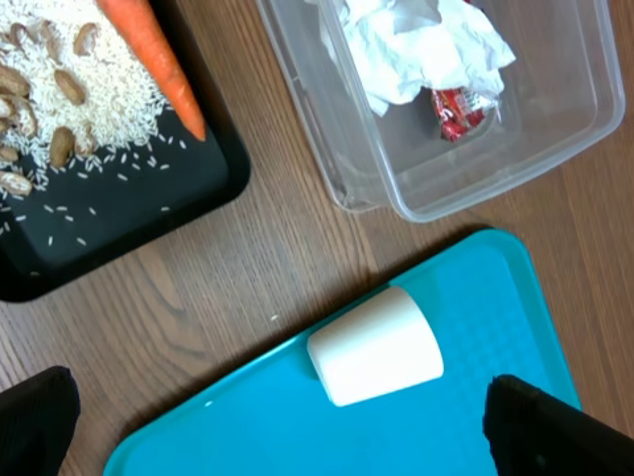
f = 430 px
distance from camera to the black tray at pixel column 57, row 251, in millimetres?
about 291 millimetres

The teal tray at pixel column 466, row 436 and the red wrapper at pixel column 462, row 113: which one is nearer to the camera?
the red wrapper

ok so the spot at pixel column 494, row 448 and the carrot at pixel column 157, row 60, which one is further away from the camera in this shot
the carrot at pixel column 157, row 60

